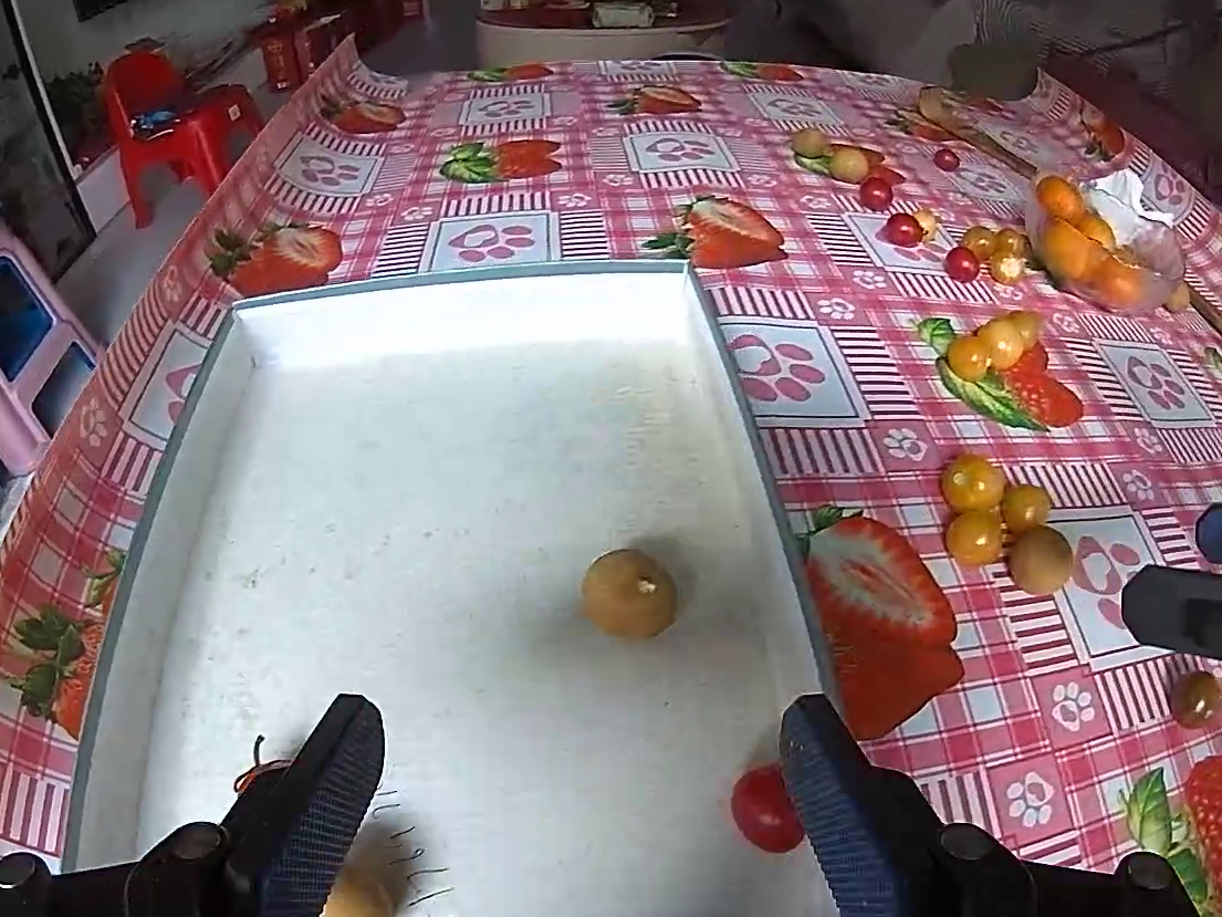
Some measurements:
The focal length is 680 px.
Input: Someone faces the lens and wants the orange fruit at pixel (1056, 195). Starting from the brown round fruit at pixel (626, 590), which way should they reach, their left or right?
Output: Left
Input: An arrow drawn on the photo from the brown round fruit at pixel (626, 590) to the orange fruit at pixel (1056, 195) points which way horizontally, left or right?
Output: Right
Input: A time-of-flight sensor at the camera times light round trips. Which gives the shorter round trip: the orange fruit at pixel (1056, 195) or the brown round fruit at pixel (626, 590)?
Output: The brown round fruit
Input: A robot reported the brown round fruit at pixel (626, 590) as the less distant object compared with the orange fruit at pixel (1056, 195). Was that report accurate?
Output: Yes
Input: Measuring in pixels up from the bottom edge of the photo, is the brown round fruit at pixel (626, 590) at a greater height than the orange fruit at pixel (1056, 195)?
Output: No
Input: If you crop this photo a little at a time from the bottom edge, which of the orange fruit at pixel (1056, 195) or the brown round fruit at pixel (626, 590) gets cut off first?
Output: The brown round fruit
